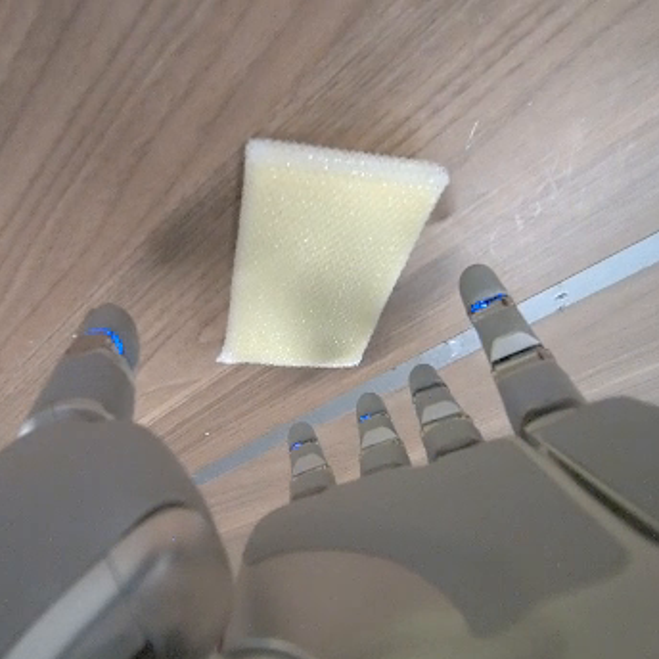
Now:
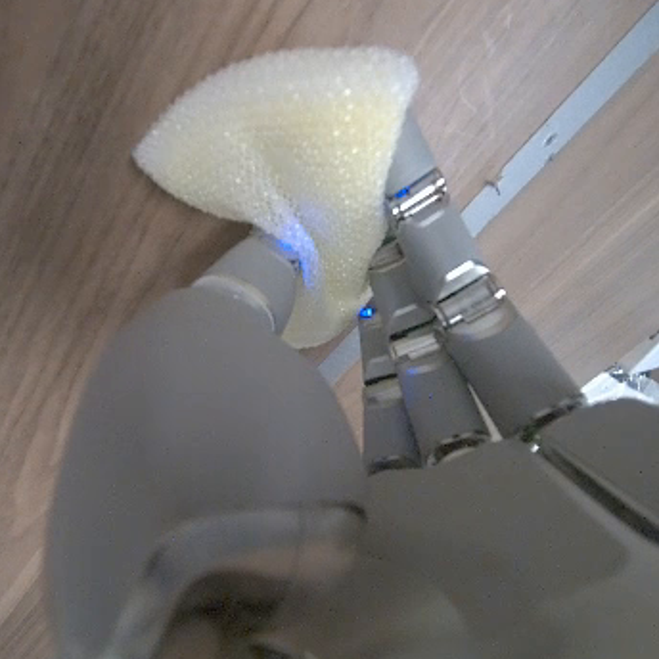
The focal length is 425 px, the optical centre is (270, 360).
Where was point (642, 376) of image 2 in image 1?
hidden
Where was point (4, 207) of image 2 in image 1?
[159, 230]
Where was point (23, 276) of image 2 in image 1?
[155, 273]
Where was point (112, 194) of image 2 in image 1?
[227, 241]
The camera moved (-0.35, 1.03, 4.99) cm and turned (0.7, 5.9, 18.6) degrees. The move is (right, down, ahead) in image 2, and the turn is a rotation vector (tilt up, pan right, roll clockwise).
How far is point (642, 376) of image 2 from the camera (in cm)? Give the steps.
In image 1: hidden, so can't triangulate
Depth by eye ≈ 31.2 cm
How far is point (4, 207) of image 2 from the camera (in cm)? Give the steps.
In image 1: (159, 230)
Lens distortion: small, but non-square pixels can throw off triangulation
Depth by eye ≈ 10.8 cm
